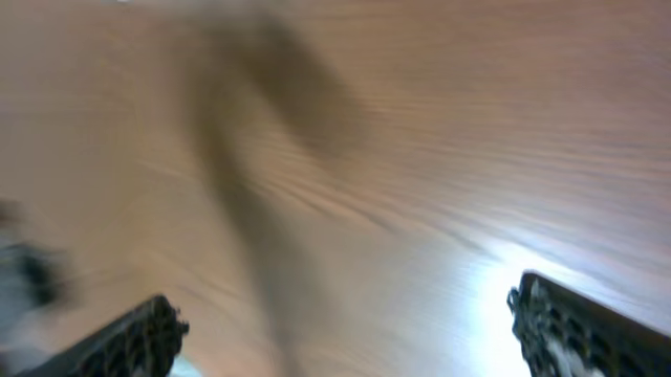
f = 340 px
the spot at pixel (202, 350) range from camera (millimetres) = 749
the spot at pixel (108, 175) distance to camera (millimetres) = 743
distance from the spot at pixel (470, 141) to the spot at pixel (202, 350) (millimetres) = 739
